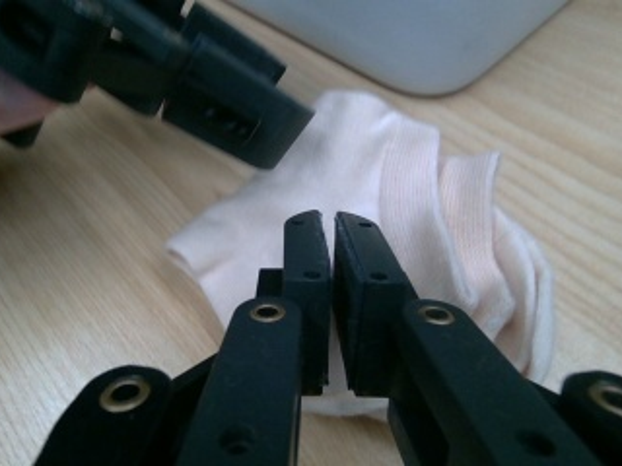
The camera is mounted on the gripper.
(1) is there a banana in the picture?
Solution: no, there isn't
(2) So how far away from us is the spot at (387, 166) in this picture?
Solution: 12.4 centimetres
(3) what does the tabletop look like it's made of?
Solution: it looks like light wood, or something with a wood-grain finish.
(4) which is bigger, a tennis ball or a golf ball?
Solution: a tennis ball
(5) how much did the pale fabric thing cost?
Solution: i can't tell what it cost from a photo.
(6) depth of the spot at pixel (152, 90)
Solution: 10.0 centimetres
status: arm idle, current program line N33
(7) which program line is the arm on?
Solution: it's on program line N33.
